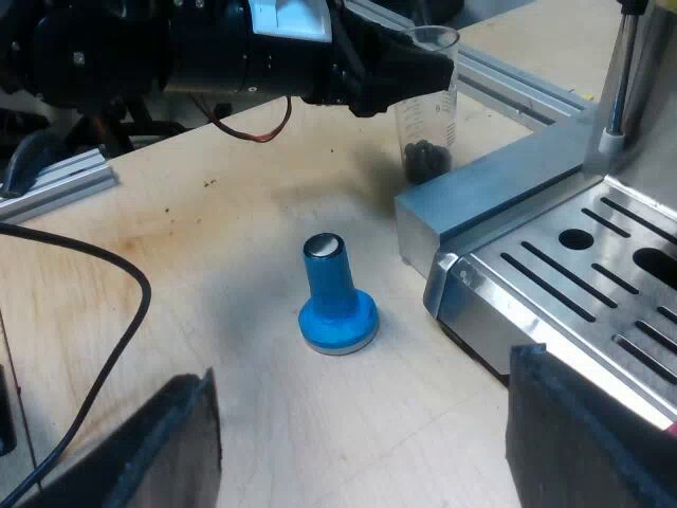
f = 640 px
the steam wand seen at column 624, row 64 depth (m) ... 0.354
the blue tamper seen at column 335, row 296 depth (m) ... 0.385
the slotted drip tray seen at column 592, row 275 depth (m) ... 0.347
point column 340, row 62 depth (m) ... 0.379
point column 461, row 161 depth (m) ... 0.542
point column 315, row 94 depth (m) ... 0.402
